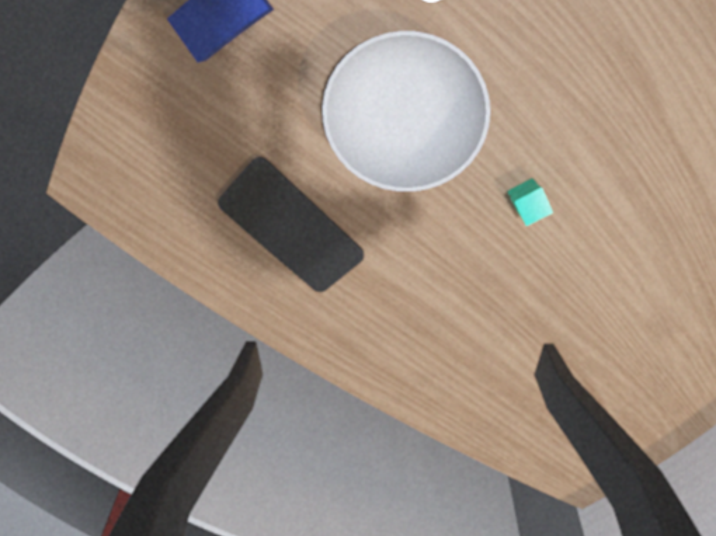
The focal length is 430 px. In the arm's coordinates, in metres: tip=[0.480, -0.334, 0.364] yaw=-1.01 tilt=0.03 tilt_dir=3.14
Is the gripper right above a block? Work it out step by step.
Block: at (529, 201)
Going straight down, the gripper lands at: (392, 155)
Gap right in the picture ≈ 0.130 m
Gap up in the picture ≈ -0.032 m
Picture right, in the arm's axes = (cos(yaw), sin(yaw)) = (cos(-1.01), sin(-1.01)) = (0.532, -0.847)
Picture up, in the arm's axes = (-sin(yaw), cos(yaw)) = (0.847, 0.532)
Move = gap right · picture right + gap up · picture up = 0.130 · (0.532, -0.847) + (-0.032) · (0.847, 0.532) = (0.042, -0.127) m
Goal = tip + move = (0.480, -0.334) + (0.042, -0.127) = (0.522, -0.461) m
Length of the move = √(0.042² + (-0.127)²) = 0.134 m
Lined up (within 0.02 m)? 0.134 ≥ 0.02, so no
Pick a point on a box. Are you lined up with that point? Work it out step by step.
Box: at (219, 13)
Going straight down, the gripper lands at: (392, 155)
Gap right in the picture ≈ -0.149 m
Gap up in the picture ≈ 0.136 m
Picture right, in the arm's axes = (cos(yaw), sin(yaw)) = (cos(-1.01), sin(-1.01)) = (0.532, -0.847)
Picture up, in the arm's axes = (-sin(yaw), cos(yaw)) = (0.847, 0.532)
Move = gap right · picture right + gap up · picture up = -0.149 · (0.532, -0.847) + 0.136 · (0.847, 0.532) = (0.036, 0.199) m
Goal = tip + move = (0.480, -0.334) + (0.036, 0.199) = (0.516, -0.135) m
Length of the move = √(0.036² + 0.199²) = 0.202 m
Lined up (within 0.02 m)? 0.202 ≥ 0.02, so no
